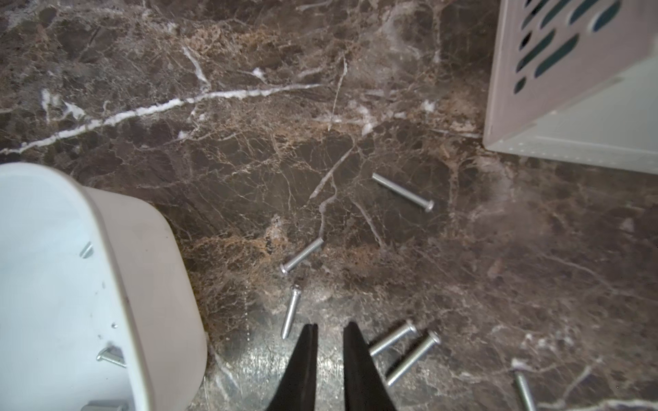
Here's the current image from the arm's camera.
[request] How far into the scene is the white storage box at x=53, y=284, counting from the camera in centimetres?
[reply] 17.4
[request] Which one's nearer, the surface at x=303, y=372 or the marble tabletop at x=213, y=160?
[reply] surface at x=303, y=372
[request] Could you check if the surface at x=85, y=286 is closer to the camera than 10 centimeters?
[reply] nope
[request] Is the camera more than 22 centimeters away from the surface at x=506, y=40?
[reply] nope
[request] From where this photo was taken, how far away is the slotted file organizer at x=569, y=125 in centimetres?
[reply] 10.8
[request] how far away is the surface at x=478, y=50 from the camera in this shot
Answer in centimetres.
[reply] 15.7
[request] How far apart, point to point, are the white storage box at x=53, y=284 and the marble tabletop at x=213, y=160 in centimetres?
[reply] 15.0
